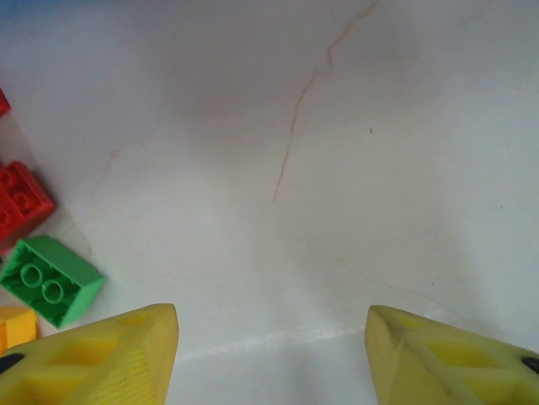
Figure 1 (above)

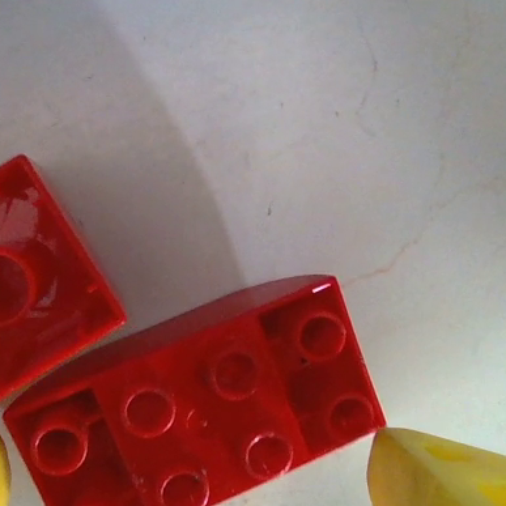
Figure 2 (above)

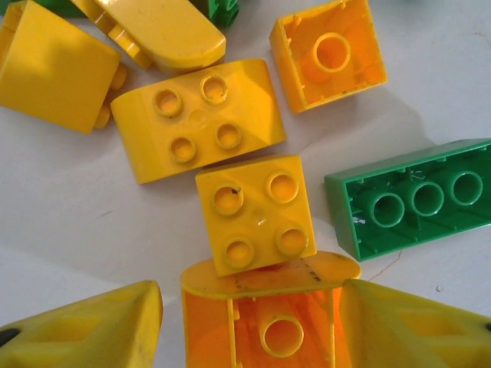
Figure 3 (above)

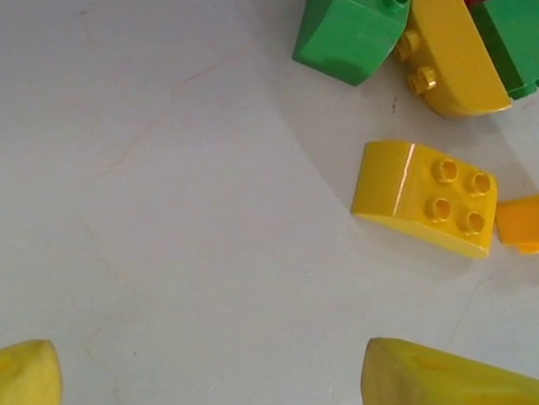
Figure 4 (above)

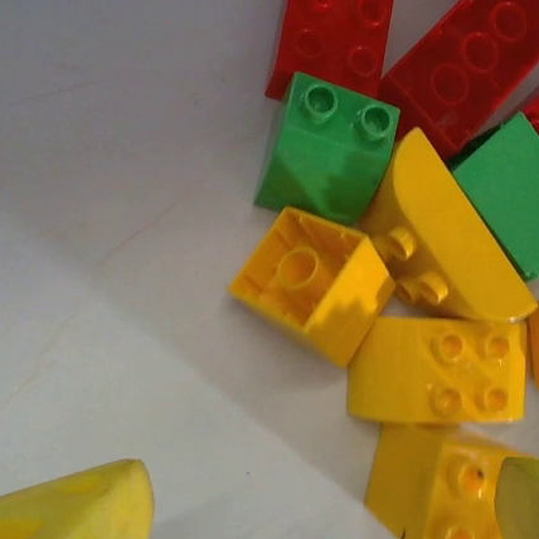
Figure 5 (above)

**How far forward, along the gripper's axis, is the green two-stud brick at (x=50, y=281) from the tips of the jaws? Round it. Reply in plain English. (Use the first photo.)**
Looks like 8 centimetres.

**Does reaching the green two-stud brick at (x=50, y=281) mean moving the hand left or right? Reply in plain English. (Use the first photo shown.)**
Confirmed: left.

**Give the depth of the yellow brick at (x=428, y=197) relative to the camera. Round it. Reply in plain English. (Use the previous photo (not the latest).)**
Depth: 19 centimetres.

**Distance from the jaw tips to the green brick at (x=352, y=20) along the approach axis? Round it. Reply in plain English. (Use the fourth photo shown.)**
Roughly 12 centimetres ahead of the tips.

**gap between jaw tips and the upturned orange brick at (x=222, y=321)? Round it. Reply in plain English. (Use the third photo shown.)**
Close to 1 centimetre.

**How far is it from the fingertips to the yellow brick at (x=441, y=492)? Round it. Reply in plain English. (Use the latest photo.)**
My estimate: 5 centimetres.

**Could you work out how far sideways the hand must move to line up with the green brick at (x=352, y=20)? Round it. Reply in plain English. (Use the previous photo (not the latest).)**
It's 5 centimetres to the right.

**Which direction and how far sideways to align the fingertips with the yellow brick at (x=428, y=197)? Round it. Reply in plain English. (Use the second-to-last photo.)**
Approximately 8 centimetres to the right.

